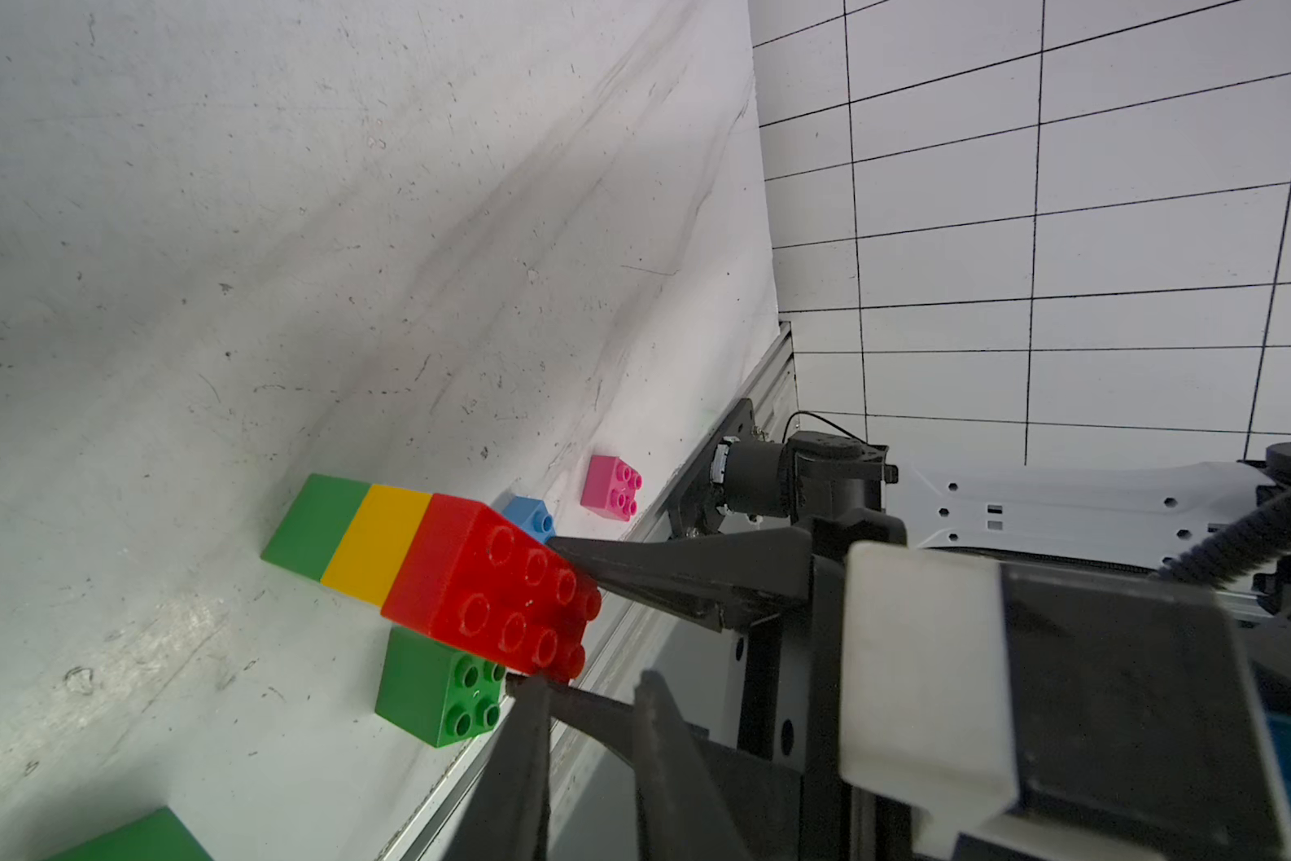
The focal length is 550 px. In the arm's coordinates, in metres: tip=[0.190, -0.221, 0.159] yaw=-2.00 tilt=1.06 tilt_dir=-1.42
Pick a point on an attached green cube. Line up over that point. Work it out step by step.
Attached green cube: at (308, 538)
Where the gripper would land: (204, 566)
Error right in the image ≈ 0.020 m
Error up in the image ≈ 0.008 m
Image right, in the arm's axes = (cos(yaw), sin(yaw)) = (cos(-2.00), sin(-2.00)) = (-0.416, -0.909)
Image up, in the arm's axes = (-sin(yaw), cos(yaw)) = (0.909, -0.416)
Move = error right × image right + error up × image up = 0.020 × (-0.416, -0.909) + 0.008 × (0.909, -0.416) = (-0.001, -0.022) m
Target = tip + move = (0.190, -0.221) + (-0.001, -0.022) = (0.189, -0.243) m
Length of the move = √((-0.001)² + (-0.022)²) = 0.022 m
Lined up before moving (within 0.02 m)? 0.022 ≥ 0.02, so no
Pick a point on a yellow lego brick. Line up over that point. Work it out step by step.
Yellow lego brick: at (378, 538)
Where the gripper would land: (204, 566)
Error right in the image ≈ 0.020 m
Error up in the image ≈ 0.012 m
Image right, in the arm's axes = (cos(yaw), sin(yaw)) = (cos(-2.00), sin(-2.00)) = (-0.416, -0.909)
Image up, in the arm's axes = (-sin(yaw), cos(yaw)) = (0.909, -0.416)
Move = error right × image right + error up × image up = 0.020 × (-0.416, -0.909) + 0.012 × (0.909, -0.416) = (0.003, -0.023) m
Target = tip + move = (0.190, -0.221) + (0.003, -0.023) = (0.193, -0.244) m
Length of the move = √(0.003² + (-0.023)²) = 0.023 m
Lined up before moving (within 0.02 m)? 0.023 ≥ 0.02, so no
